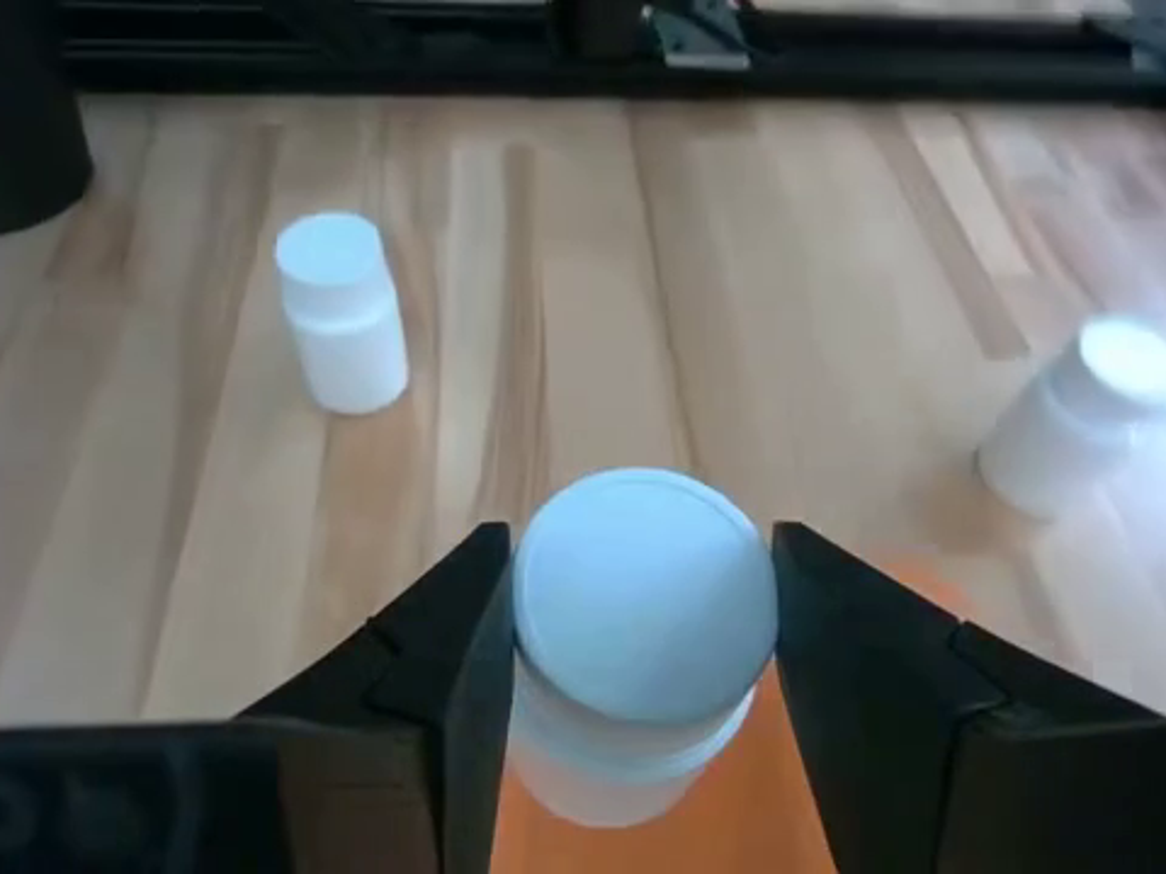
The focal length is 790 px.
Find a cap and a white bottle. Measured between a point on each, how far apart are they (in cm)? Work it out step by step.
Cap: pixel (644, 586), depth ≈ 9.9 cm
White bottle: pixel (336, 282), depth ≈ 25.9 cm
Difference in the image plane ≈ 11.3 cm
Depth difference = 25.9 - 9.9 = 16.0 cm
Total distance = √(difference in the image plane² + depth difference²) = √(11.3² + 16.0²) = 19.6 cm
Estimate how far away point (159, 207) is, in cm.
37.8
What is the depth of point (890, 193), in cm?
41.8
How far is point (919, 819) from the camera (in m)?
0.070
